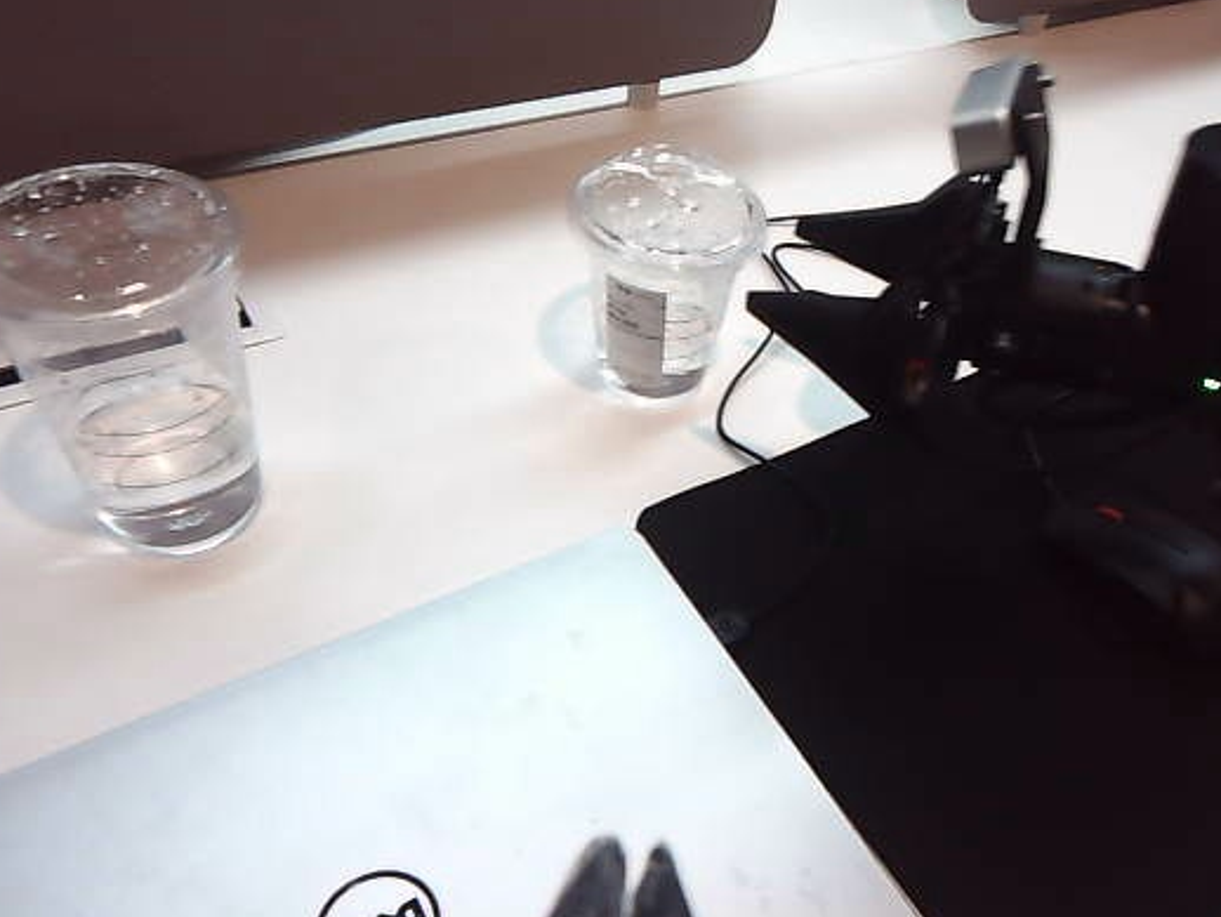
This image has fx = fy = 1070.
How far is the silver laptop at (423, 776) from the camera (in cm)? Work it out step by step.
Actual size ≈ 29.0 cm
Opposite edges: (1, 776), (812, 776)
Size in the image = 812 - 1 = 811 px
Distance from the camera = focal length * actual size / size in the image = 1070 * 29.0 / 811 = 38.3 cm
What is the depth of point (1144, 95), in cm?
92.5
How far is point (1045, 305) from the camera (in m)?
0.45
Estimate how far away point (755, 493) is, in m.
0.54
